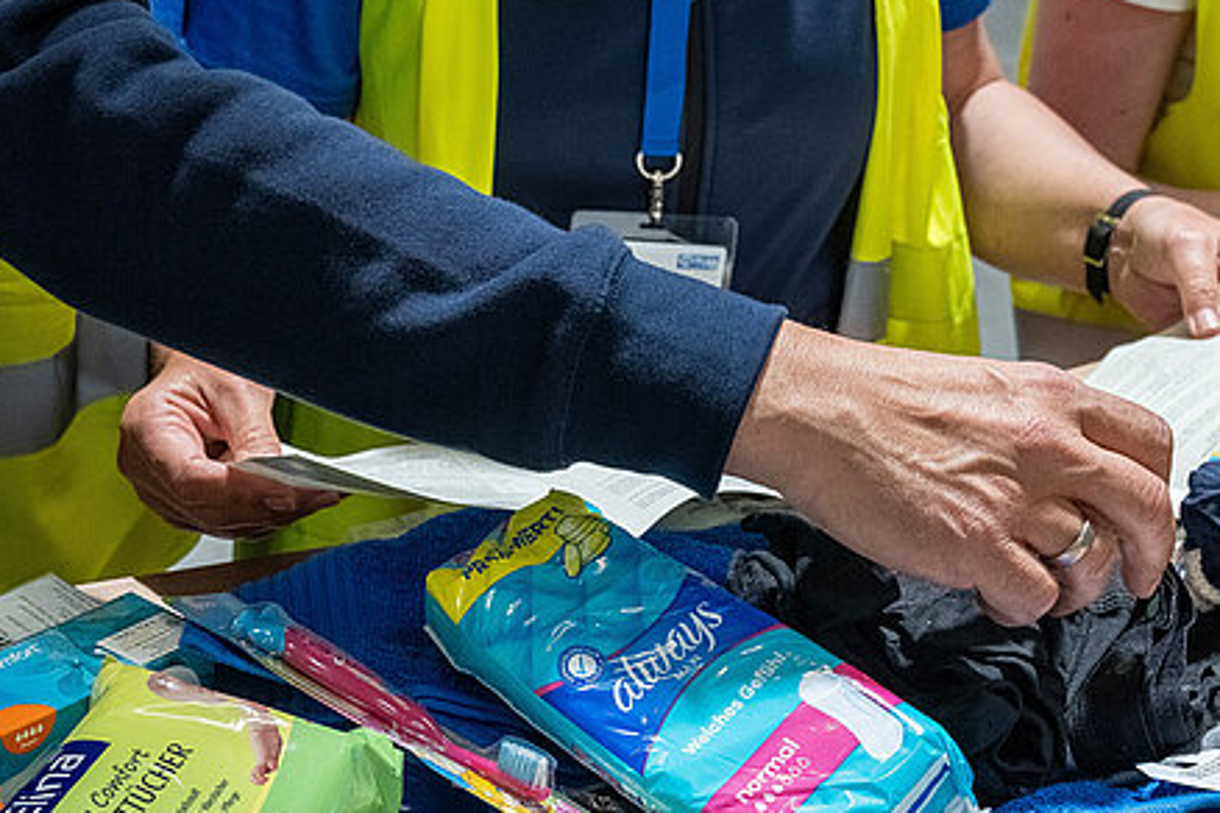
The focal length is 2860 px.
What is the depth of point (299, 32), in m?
1.521
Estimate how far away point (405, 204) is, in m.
1.143
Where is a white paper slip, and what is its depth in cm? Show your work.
Location: (486, 480)
Opposite edges: (240, 463), (770, 496)
Size in the image = sqrt((770 - 240)^2 + (496 - 463)^2) = 531 px
True size ≈ 25.4 cm
Distance from the camera = focal length * true size / size in the image = 2860 * 25.4 / 531 = 136.8 cm
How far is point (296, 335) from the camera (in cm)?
115.4
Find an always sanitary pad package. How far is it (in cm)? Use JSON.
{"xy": [700, 705], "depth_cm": 117.1}
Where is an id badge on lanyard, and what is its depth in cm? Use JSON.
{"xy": [667, 135], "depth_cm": 155.8}
